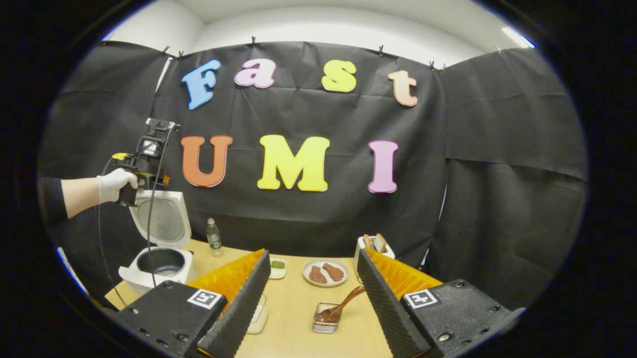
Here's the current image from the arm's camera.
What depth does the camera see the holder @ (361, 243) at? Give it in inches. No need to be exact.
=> 28 in
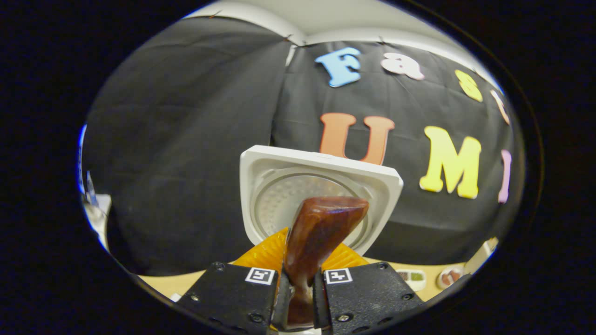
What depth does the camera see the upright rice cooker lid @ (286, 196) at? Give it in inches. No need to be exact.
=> 7 in
